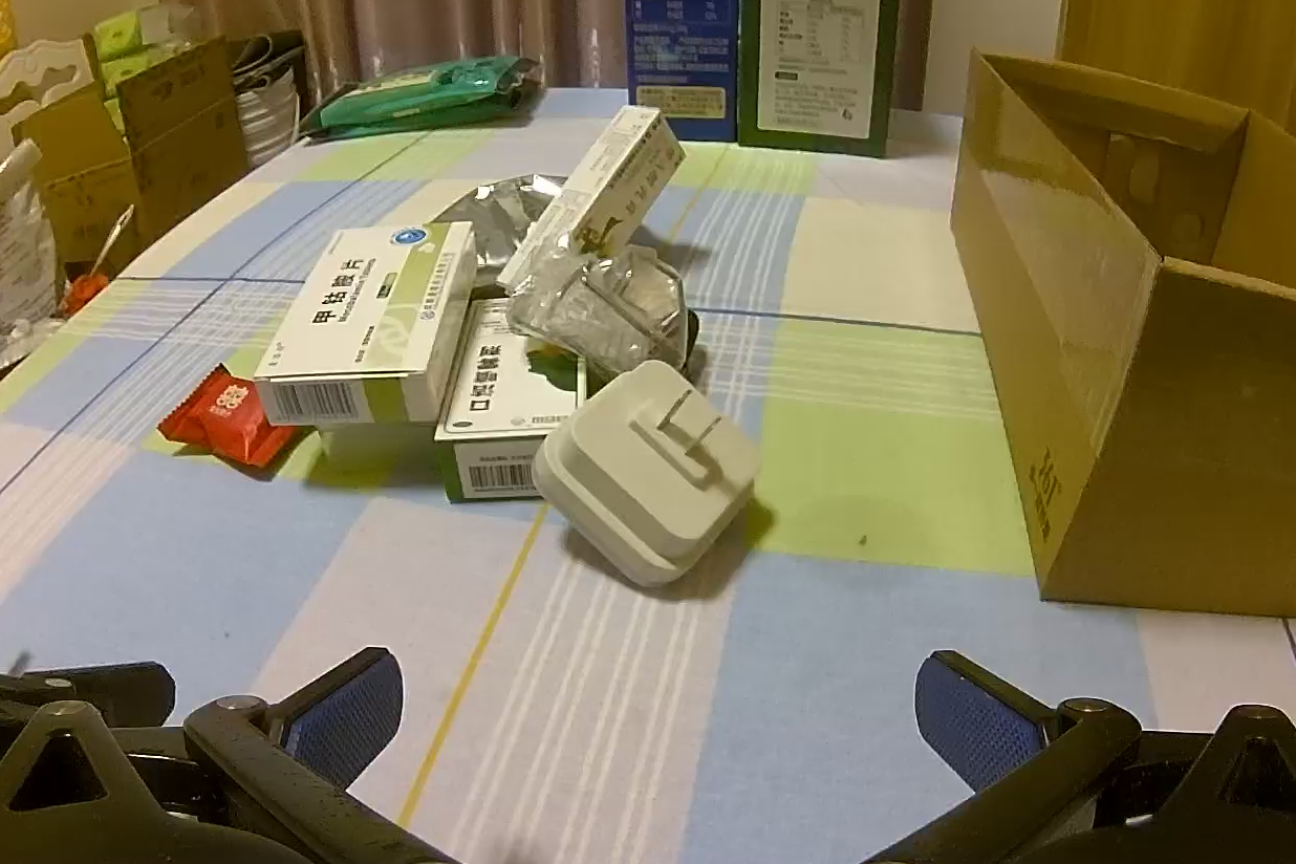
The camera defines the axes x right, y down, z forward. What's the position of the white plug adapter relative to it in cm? -0.2, 0.1, 25.1
